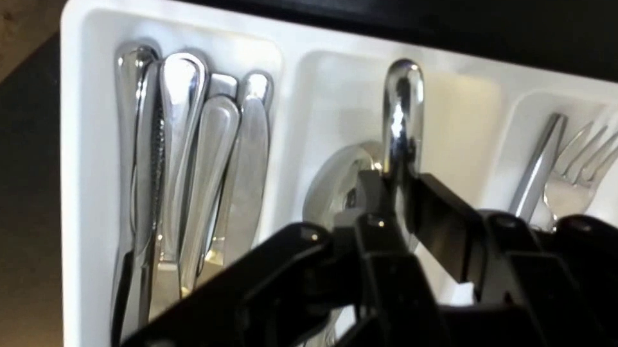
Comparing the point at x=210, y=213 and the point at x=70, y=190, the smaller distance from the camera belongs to the point at x=70, y=190.
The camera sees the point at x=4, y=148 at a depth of 27.1 centimetres.
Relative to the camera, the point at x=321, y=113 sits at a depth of 24.2 centimetres.
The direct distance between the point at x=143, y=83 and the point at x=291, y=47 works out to 8.5 centimetres.
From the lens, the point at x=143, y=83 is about 23.3 centimetres away.
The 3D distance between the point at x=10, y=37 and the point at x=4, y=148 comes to 94.9 centimetres.
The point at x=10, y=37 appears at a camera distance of 103.9 centimetres.
